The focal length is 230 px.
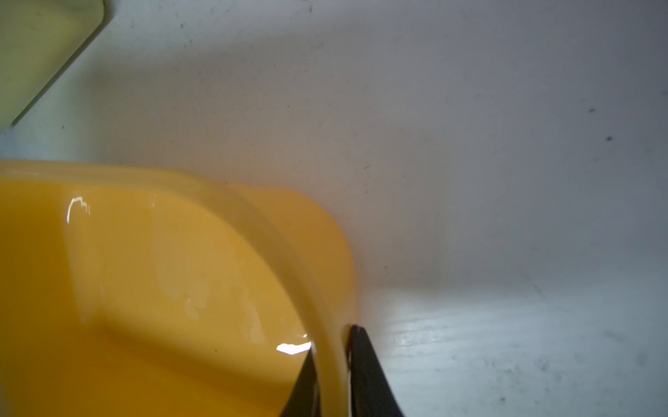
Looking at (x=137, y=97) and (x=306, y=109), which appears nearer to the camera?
(x=306, y=109)

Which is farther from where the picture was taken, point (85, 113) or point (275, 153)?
point (85, 113)

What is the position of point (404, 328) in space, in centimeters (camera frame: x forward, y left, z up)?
(11.7, -3.4, -5.6)

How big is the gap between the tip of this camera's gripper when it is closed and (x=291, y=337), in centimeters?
5.2

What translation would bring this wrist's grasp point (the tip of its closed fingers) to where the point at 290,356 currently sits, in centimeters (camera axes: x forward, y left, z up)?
(4.3, 2.7, -3.2)

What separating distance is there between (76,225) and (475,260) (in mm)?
256

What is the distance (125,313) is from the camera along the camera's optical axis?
0.172 m

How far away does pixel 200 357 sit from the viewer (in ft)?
0.517

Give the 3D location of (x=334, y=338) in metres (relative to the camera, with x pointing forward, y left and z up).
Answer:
(0.072, 0.000, -0.038)

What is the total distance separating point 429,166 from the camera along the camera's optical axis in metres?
0.100

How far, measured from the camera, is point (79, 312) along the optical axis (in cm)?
17.2

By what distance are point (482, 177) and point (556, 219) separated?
29mm

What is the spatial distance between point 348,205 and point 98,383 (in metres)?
0.195

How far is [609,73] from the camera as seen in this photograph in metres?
0.077

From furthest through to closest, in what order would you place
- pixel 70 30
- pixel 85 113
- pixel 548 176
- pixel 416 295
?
pixel 85 113 > pixel 70 30 > pixel 416 295 > pixel 548 176

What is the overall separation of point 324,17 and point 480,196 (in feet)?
0.330

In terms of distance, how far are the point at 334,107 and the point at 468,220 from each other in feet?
0.248

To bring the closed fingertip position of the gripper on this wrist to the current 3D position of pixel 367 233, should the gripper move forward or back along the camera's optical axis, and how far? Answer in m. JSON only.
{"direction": "forward", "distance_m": 0.020}

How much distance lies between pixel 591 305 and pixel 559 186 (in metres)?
0.044

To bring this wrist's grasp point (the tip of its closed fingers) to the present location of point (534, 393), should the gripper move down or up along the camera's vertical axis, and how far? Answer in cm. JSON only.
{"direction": "down", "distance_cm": 2.4}

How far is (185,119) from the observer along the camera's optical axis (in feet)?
0.467

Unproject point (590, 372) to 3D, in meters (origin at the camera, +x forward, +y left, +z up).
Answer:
(0.091, -0.100, -0.061)

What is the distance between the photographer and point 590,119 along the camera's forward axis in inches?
3.15

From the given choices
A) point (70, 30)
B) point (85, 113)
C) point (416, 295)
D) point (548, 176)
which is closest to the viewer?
point (548, 176)

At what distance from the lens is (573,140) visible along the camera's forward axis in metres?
0.083

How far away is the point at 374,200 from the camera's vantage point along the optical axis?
0.364 feet
